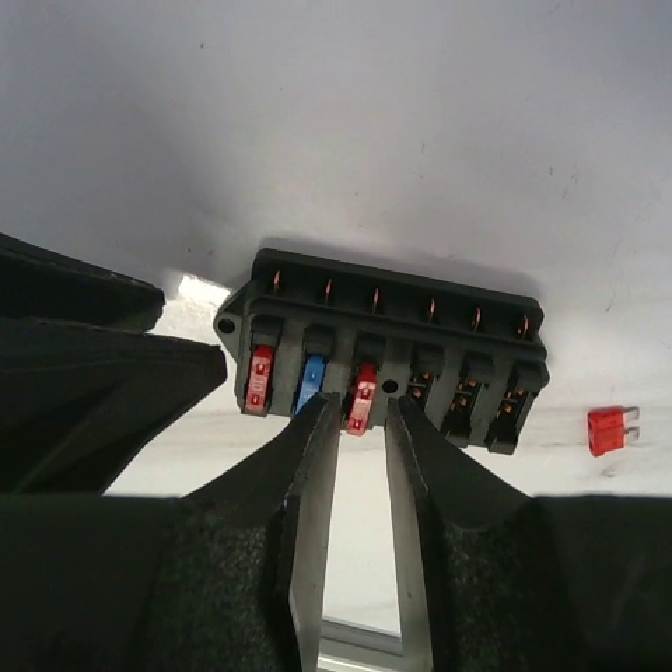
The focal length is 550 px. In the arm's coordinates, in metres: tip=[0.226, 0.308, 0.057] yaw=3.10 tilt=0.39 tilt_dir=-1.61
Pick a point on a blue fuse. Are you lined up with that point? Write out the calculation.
Blue fuse: at (314, 371)
Going straight down, the gripper lands at: (351, 400)
Error right in the image ≈ -0.010 m
Error up in the image ≈ 0.009 m
Image right, in the arm's axes = (cos(yaw), sin(yaw)) = (cos(3.10), sin(3.10)) = (-0.999, 0.042)
Image up, in the arm's axes = (-sin(yaw), cos(yaw)) = (-0.042, -0.999)
Move = error right × image right + error up × image up = -0.010 × (-0.999, 0.042) + 0.009 × (-0.042, -0.999) = (0.010, -0.009) m
Target = tip + move = (0.226, 0.308) + (0.010, -0.009) = (0.236, 0.299) m
Distance to move = √(0.010² + (-0.009)²) = 0.013 m
Lined up (within 0.02 m)? 0.013 < 0.02, so yes
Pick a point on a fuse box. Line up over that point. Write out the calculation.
Fuse box: at (370, 335)
Going straight down, the gripper lands at: (351, 400)
Error right in the image ≈ 0.005 m
Error up in the image ≈ 0.017 m
Image right, in the arm's axes = (cos(yaw), sin(yaw)) = (cos(3.10), sin(3.10)) = (-0.999, 0.042)
Image up, in the arm's axes = (-sin(yaw), cos(yaw)) = (-0.042, -0.999)
Move = error right × image right + error up × image up = 0.005 × (-0.999, 0.042) + 0.017 × (-0.042, -0.999) = (-0.006, -0.017) m
Target = tip + move = (0.226, 0.308) + (-0.006, -0.017) = (0.220, 0.291) m
Distance to move = √((-0.006)² + (-0.017)²) = 0.018 m
Lined up before moving (within 0.02 m)? 0.018 < 0.02, so yes
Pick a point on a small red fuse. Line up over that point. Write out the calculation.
Small red fuse: at (609, 433)
Going straight down, the gripper lands at: (351, 400)
Error right in the image ≈ 0.093 m
Error up in the image ≈ -0.039 m
Image right, in the arm's axes = (cos(yaw), sin(yaw)) = (cos(3.10), sin(3.10)) = (-0.999, 0.042)
Image up, in the arm's axes = (-sin(yaw), cos(yaw)) = (-0.042, -0.999)
Move = error right × image right + error up × image up = 0.093 × (-0.999, 0.042) + (-0.039) × (-0.042, -0.999) = (-0.091, 0.043) m
Target = tip + move = (0.226, 0.308) + (-0.091, 0.043) = (0.135, 0.351) m
Distance to move = √((-0.091)² + 0.043²) = 0.101 m
Lined up before moving (within 0.02 m)? 0.101 ≥ 0.02, so no
